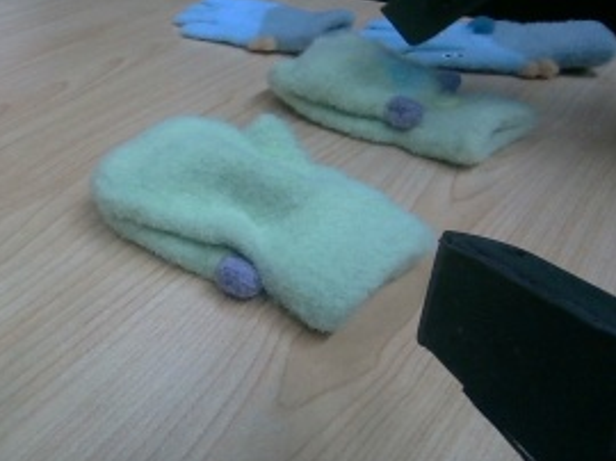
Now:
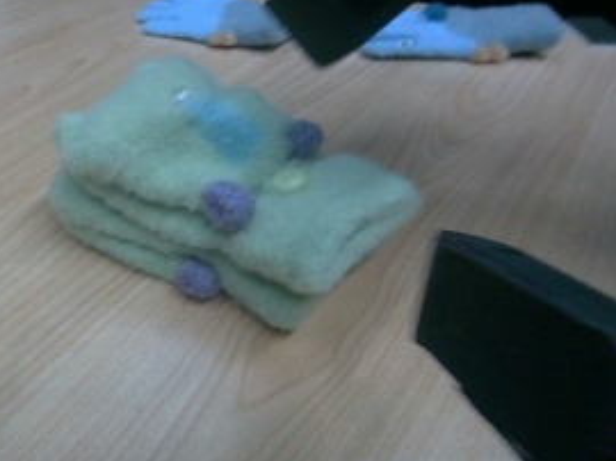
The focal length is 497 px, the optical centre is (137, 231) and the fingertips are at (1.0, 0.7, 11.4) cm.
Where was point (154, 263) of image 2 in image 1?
[193, 260]
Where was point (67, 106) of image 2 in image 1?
[104, 103]
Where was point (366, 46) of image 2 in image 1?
[409, 56]
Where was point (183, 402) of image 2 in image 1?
[221, 400]
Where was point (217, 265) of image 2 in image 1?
[257, 266]
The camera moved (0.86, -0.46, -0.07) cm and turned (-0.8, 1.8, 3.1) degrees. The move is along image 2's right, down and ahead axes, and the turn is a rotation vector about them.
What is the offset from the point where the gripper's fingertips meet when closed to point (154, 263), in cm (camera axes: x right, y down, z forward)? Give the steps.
Match in image 1: (193, 260)
Lens distortion: small
With the camera's turn undone = (193, 260) rotated by (0.8, -1.8, -3.1) degrees = (179, 250)
Parallax in x = 179 - 154 = 25 px
Pixels from centre = 179 - 137 = 42 px
Depth = (focal length × move right - pixels from centre × move ahead) / parallax = (497 × 0.86 - 42 × (-0.07)) / 25 = (427.42 - (-2.94)) / 25 = 430.36 / 25 = 17.2 cm
Right of the camera = (x - centre x) × depth / focal length = (154 - 137) × 17.2 / 497 = 0.6 cm
Down from the camera = (y - centre y) × depth / focal length = (263 - 231) × 17.2 / 497 = 1.1 cm
From the fingertips = (right, down, depth) - fingertips = (0.6, 1.1, 17.2) - (1.0, 0.7, 11.4) = (-0.4, 0.4, 5.8) cm
Would closing now pinch that exact spot? no
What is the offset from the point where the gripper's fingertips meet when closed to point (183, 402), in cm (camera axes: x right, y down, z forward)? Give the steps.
Match in image 1: (221, 400)
Lens distortion: small
With the camera's turn undone = (221, 400) rotated by (0.8, -1.8, -3.1) degrees = (213, 387)
Parallax in x = 213 - 183 = 30 px
Pixels from centre = 213 - 137 = 76 px
Depth = (focal length × move right - pixels from centre × move ahead) / parallax = (497 × 0.86 - 76 × (-0.07)) / 30 = (427.42 - (-5.32)) / 30 = 432.74 / 30 = 14.4 cm
Right of the camera = (x - centre x) × depth / focal length = (183 - 137) × 14.4 / 497 = 1.3 cm
Down from the camera = (y - centre y) × depth / focal length = (402 - 231) × 14.4 / 497 = 5.0 cm
From the fingertips = (right, down, depth) - fingertips = (1.3, 5.0, 14.4) - (1.0, 0.7, 11.4) = (0.3, 4.3, 3.0) cm
Would closing now pinch that exact spot? no
